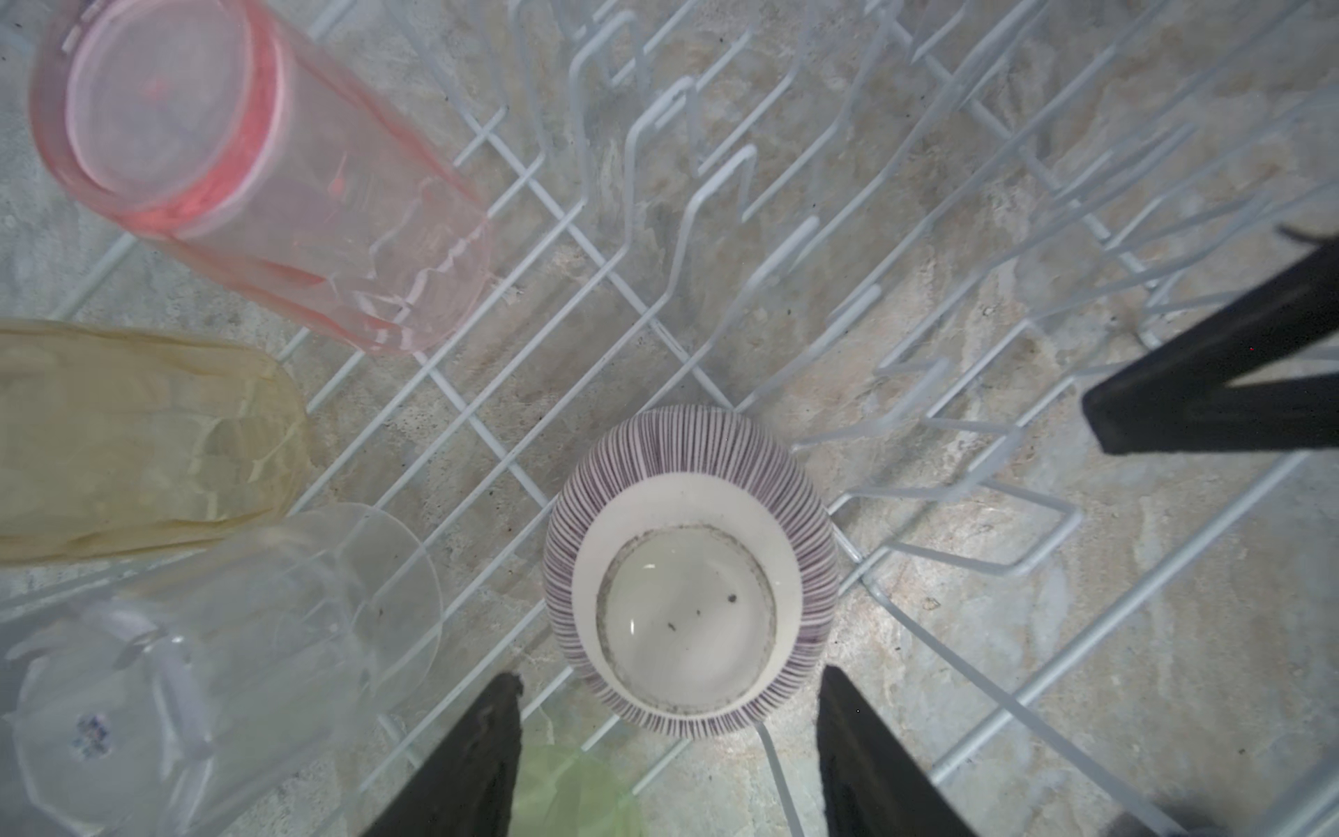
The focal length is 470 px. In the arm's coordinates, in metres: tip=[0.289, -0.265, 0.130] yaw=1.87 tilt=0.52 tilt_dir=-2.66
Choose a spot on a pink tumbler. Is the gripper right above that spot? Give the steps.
Pink tumbler: pixel (206, 129)
Going straight down, the gripper lands at: (668, 635)
Error right in the image ≈ -0.107 m
Error up in the image ≈ 0.119 m
Image right, in the arm's axes = (cos(yaw), sin(yaw)) = (cos(1.87), sin(1.87)) = (-0.295, 0.956)
Image up, in the arm's axes = (-sin(yaw), cos(yaw)) = (-0.956, -0.295)
Move = error right · image right + error up · image up = -0.107 · (-0.295, 0.956) + 0.119 · (-0.956, -0.295) = (-0.082, -0.137) m
Target = tip + move = (0.289, -0.265) + (-0.082, -0.137) = (0.207, -0.402) m
Distance to move = √((-0.082)² + (-0.137)²) = 0.160 m
Lined up (within 0.02 m)? 0.160 ≥ 0.02, so no
